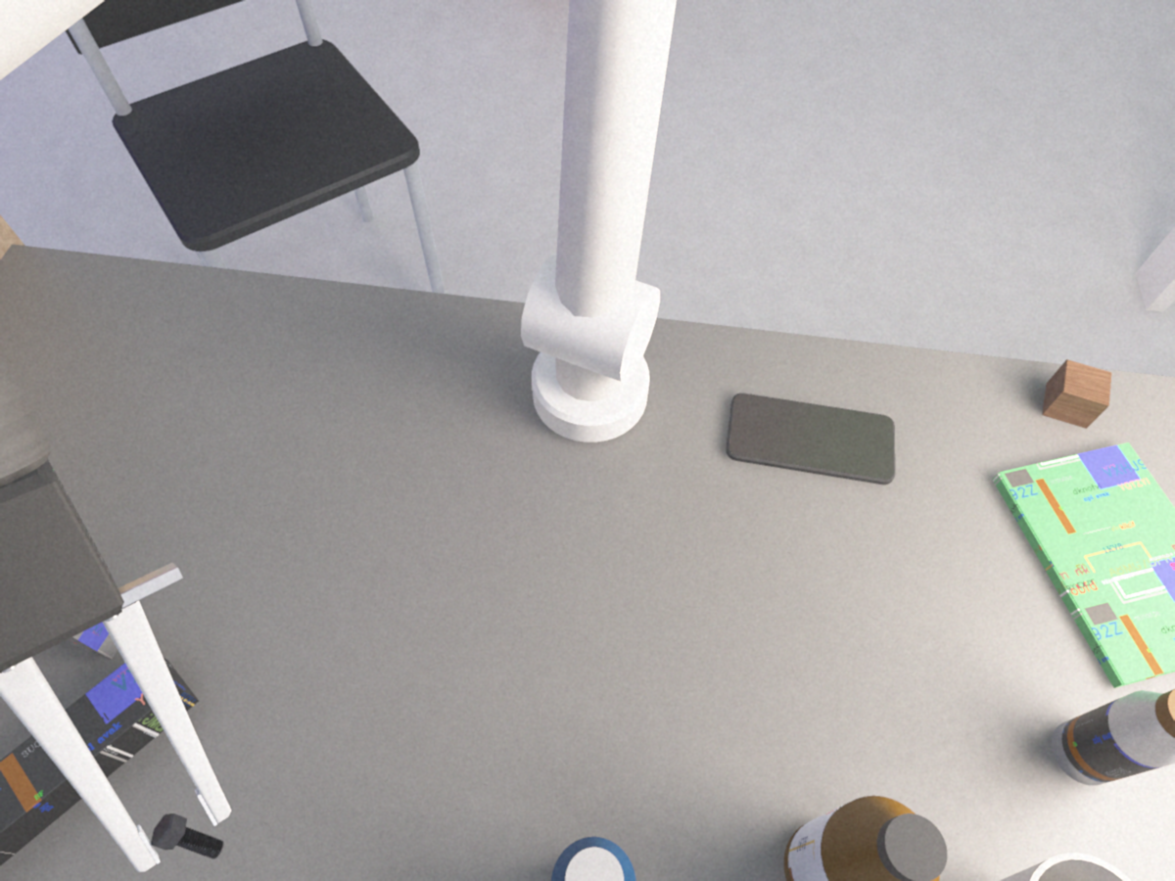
What distance separates pixel (37, 749) from the camera? Roughly is fine. Spell it out.
fifty-three centimetres
What distance separates the phone seen at (812, 439) from the camera? Roughly is fine. Spell it out.
seventy centimetres
What distance separates the bolt seen at (184, 837) from the camera? Roughly is fine. Spell it out.
thirty-four centimetres
